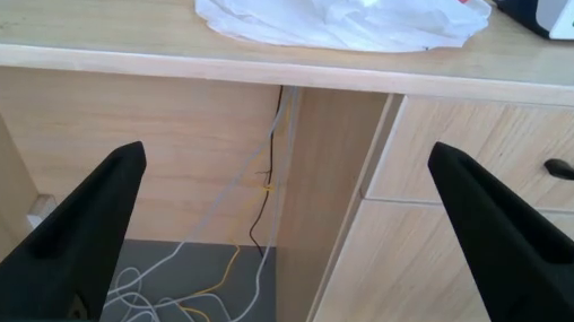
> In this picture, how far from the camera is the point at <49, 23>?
approx. 32.9 centimeters
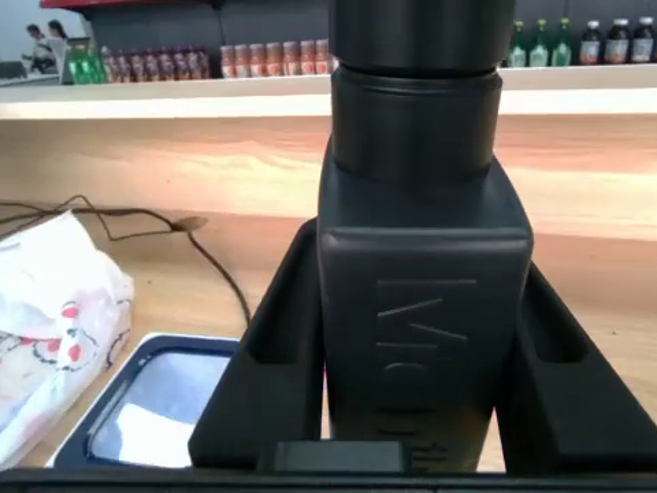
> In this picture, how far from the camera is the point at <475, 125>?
approx. 7.6 centimeters
